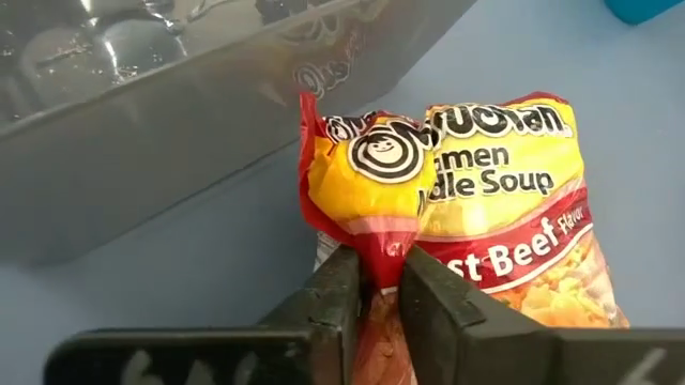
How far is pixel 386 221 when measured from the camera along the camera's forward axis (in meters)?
0.087

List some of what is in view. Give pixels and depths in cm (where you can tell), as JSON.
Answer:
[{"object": "Roast Beef Maruchan packet", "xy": [503, 214], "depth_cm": 9.7}, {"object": "clear grey plastic bin", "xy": [161, 118]}]

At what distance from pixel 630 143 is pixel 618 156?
1.5cm

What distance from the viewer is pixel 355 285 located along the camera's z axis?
0.082 metres

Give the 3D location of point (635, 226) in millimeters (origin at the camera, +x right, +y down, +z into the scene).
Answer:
(162, 17, 191)

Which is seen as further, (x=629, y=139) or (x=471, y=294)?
(x=629, y=139)

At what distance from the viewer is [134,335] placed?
0.115 ft

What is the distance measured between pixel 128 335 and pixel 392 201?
0.209 feet

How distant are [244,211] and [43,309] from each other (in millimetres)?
76

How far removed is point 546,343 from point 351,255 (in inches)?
2.29

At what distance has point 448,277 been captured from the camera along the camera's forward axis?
0.079 m

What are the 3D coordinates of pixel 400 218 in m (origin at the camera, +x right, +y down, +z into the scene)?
(0.014, 0.006, 0.087)

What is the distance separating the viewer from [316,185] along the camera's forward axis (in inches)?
3.67

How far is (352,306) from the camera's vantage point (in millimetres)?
75

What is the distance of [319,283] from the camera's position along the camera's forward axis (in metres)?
0.076

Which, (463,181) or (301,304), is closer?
(301,304)

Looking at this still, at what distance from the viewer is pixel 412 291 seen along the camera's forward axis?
84 millimetres
